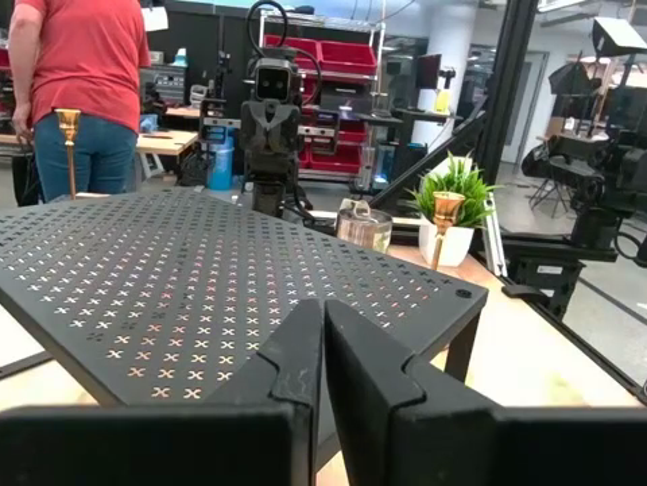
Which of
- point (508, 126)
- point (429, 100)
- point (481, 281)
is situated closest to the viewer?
point (481, 281)

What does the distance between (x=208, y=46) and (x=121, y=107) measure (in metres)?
3.050

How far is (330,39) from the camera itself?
399.4cm

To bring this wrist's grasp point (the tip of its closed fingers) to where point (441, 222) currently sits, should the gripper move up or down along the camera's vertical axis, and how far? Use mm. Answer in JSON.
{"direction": "up", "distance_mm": 41}

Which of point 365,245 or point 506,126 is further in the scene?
point 506,126

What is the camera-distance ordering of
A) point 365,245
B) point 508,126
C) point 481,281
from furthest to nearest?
point 508,126 > point 481,281 > point 365,245

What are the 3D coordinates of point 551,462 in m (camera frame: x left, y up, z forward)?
(-0.019, -0.018, 0.038)

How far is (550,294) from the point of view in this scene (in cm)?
84.2

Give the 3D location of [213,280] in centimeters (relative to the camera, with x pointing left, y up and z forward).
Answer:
(6.5, -2.2, 25.1)

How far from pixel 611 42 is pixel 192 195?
3283 millimetres

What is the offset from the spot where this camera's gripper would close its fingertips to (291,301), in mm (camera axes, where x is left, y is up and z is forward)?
(18, -12, 127)

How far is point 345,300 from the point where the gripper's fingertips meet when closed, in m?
0.137

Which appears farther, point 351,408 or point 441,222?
point 441,222

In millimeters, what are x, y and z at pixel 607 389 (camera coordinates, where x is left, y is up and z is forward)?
(-276, -143, 448)

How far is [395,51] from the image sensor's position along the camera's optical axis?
4293mm

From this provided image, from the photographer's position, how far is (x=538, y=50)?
4413 millimetres

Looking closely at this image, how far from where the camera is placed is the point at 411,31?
14.032 feet

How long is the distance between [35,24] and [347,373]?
1.724m

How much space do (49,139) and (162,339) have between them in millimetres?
1530

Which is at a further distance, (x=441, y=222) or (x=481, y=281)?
(x=481, y=281)

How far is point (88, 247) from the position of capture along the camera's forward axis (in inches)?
10.61

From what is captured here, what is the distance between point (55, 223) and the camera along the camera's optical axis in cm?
30.2

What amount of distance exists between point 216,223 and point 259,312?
0.148 meters

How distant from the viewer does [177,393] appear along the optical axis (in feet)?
0.511

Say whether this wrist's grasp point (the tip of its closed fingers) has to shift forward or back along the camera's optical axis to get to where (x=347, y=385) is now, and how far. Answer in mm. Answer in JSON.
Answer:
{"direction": "back", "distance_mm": 28}

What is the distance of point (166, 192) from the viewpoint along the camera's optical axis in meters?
0.419
